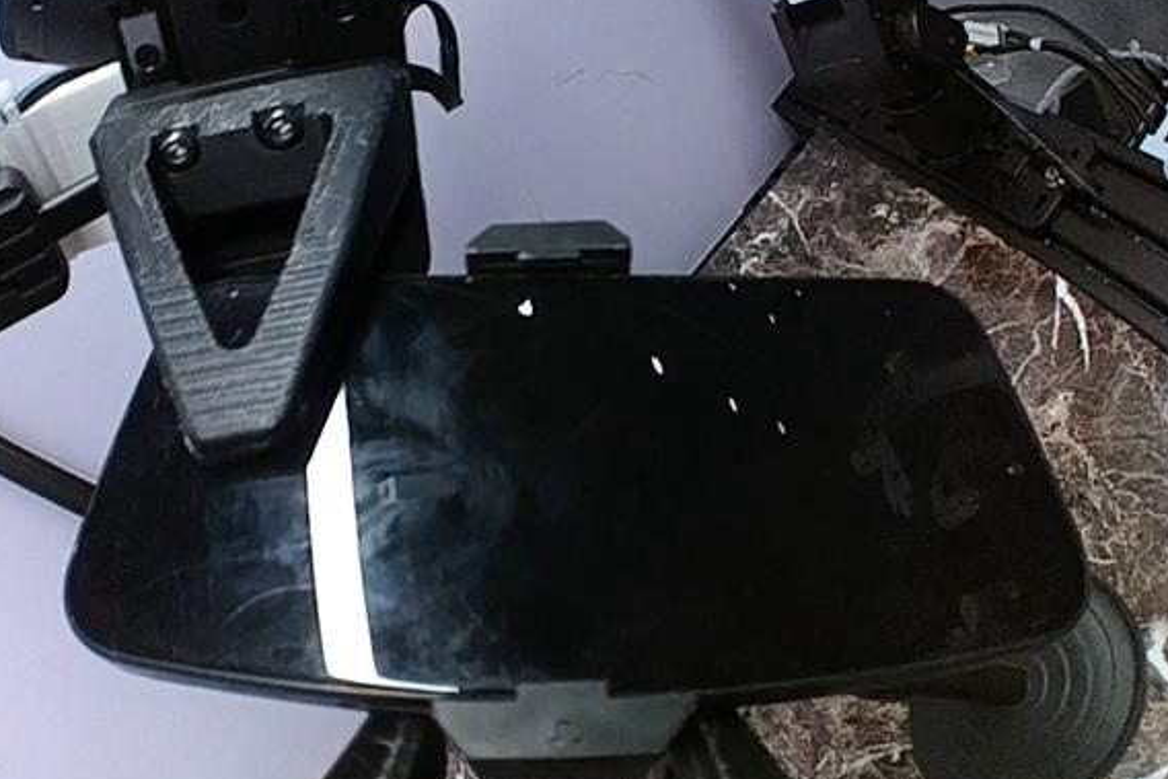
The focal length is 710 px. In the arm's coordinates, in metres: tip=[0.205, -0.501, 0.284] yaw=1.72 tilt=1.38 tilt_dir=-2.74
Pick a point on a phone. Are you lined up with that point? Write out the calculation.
Phone: pixel (648, 486)
Where the gripper would land if lowered vertically: (551, 693)
Gap right in the image ≈ 0.028 m
Gap up in the image ≈ 0.019 m
Image right, in the arm's axes = (cos(yaw), sin(yaw)) = (cos(1.72), sin(1.72)) = (-0.149, 0.989)
Image up, in the arm's axes = (-sin(yaw), cos(yaw)) = (-0.989, -0.149)
Move = gap right * image right + gap up * image up = 0.028 * (-0.149, 0.989) + 0.019 * (-0.989, -0.149) = (-0.023, 0.025) m
Target = tip + move = (0.205, -0.501) + (-0.023, 0.025) = (0.182, -0.476) m
Length of the move = sqrt((-0.023)^2 + 0.025^2) = 0.034 m
Lined up (within 0.02 m)? 0.034 >= 0.02, so no
